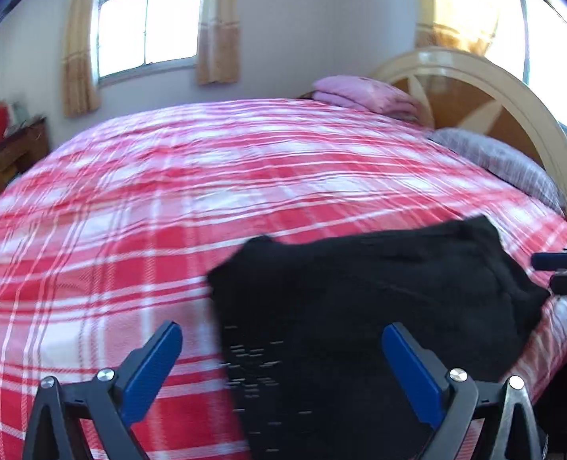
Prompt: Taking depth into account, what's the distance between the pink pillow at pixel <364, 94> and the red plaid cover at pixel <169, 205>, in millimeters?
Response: 1189 mm.

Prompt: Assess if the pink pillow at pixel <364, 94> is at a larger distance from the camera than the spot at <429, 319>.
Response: Yes.

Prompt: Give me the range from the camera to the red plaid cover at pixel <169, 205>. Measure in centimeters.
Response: 26.4 cm.

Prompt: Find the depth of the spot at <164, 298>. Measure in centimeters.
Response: 15.8 cm.

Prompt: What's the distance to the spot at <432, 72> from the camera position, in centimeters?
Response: 98.5 cm.

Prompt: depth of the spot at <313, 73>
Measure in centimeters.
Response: 200.6 cm.

